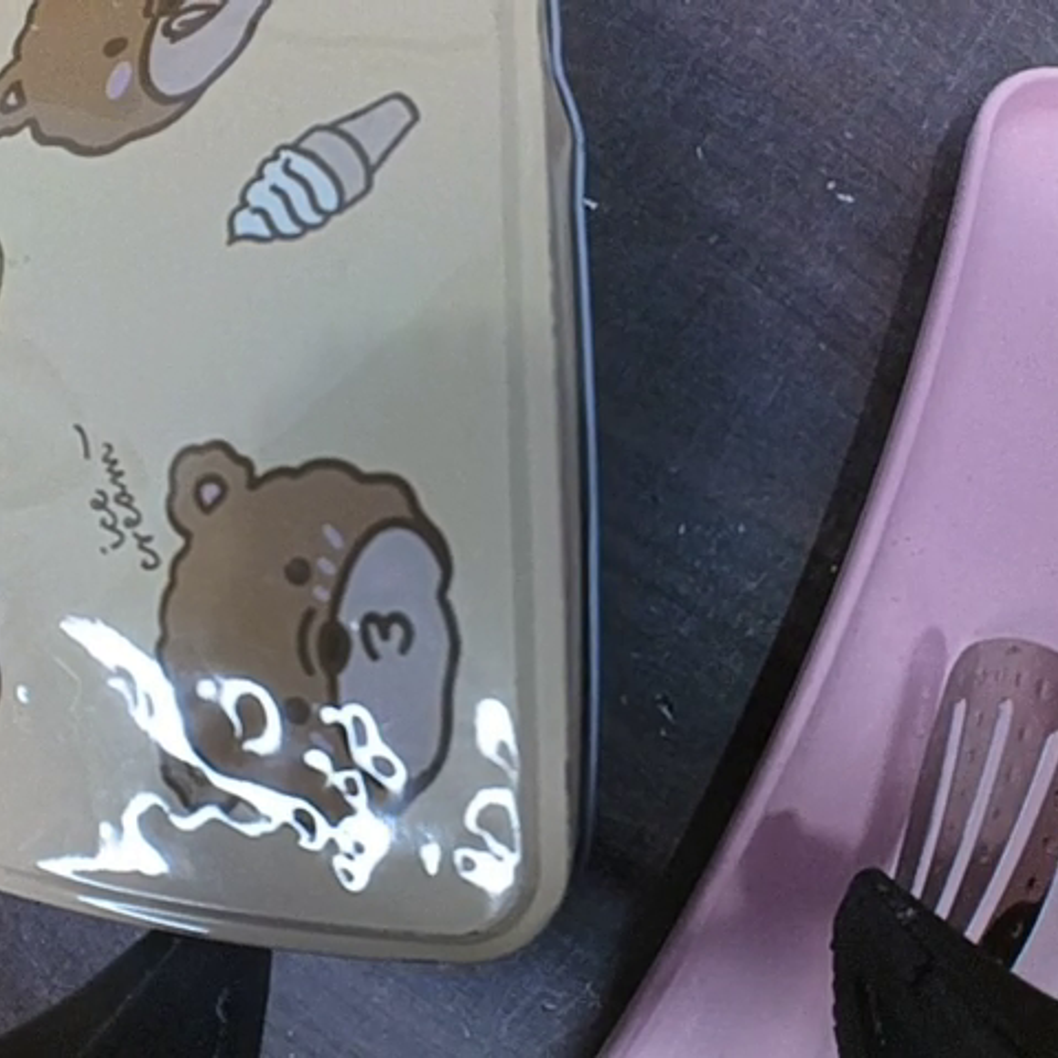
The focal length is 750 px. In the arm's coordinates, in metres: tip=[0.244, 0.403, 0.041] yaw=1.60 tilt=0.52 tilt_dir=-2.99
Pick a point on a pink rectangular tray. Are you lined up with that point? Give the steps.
Pink rectangular tray: pixel (1032, 508)
Going straight down, the gripper lands at: (559, 859)
Offset right in the picture ≈ 0.088 m
Offset up in the picture ≈ 0.057 m
Picture right, in the arm's axes = (cos(yaw), sin(yaw)) = (cos(1.60), sin(1.60)) = (-0.029, 1.000)
Picture up, in the arm's axes = (-sin(yaw), cos(yaw)) = (-1.000, -0.029)
Move = offset right * picture right + offset up * picture up = 0.088 * (-0.029, 1.000) + 0.057 * (-1.000, -0.029) = (-0.060, 0.086) m
Target = tip + move = (0.244, 0.403) + (-0.060, 0.086) = (0.184, 0.489) m
Distance to move = sqrt((-0.060)^2 + 0.086^2) = 0.105 m
Lined up (within 0.02 m)? 0.105 >= 0.02, so no
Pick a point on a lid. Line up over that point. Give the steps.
Lid: pixel (203, 618)
Going straight down, the gripper lands at: (559, 859)
Offset right in the picture ≈ -0.032 m
Offset up in the picture ≈ 0.044 m
Picture right, in the arm's axes = (cos(yaw), sin(yaw)) = (cos(1.60), sin(1.60)) = (-0.029, 1.000)
Picture up, in the arm's axes = (-sin(yaw), cos(yaw)) = (-1.000, -0.029)
Move = offset right * picture right + offset up * picture up = -0.032 * (-0.029, 1.000) + 0.044 * (-1.000, -0.029) = (-0.043, -0.033) m
Target = tip + move = (0.244, 0.403) + (-0.043, -0.033) = (0.201, 0.370) m
Distance to move = sqrt((-0.043)^2 + (-0.033)^2) = 0.054 m
Lined up already (within 0.02 m)? 0.054 >= 0.02, so no
